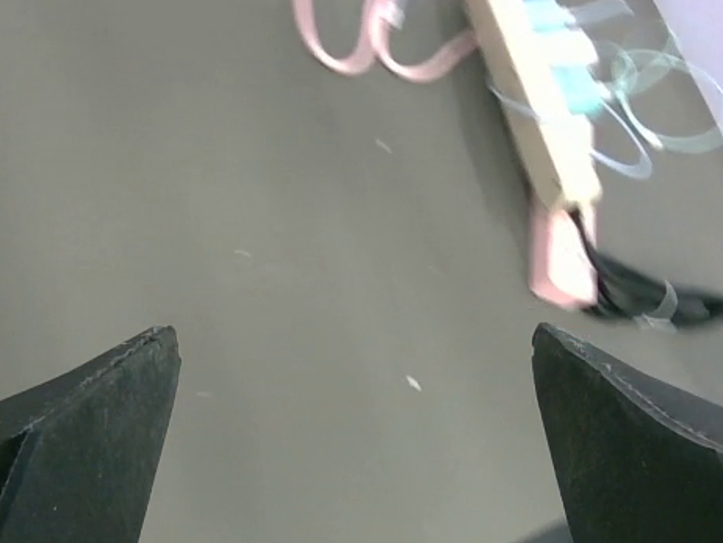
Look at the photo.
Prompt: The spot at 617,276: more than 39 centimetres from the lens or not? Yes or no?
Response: Yes

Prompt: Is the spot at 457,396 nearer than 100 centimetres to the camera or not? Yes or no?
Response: Yes

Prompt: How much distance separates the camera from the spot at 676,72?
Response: 74.8 centimetres

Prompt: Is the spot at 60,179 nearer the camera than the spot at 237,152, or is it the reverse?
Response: The spot at 60,179

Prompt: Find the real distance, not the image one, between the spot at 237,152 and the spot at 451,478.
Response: 25.7 centimetres

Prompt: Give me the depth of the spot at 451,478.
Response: 39.9 centimetres

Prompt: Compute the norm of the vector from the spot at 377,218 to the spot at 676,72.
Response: 52.4 centimetres

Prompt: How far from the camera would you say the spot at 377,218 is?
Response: 44.6 centimetres

